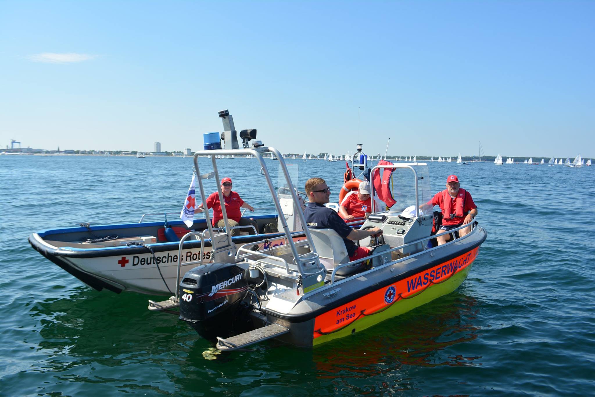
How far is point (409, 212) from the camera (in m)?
6.07
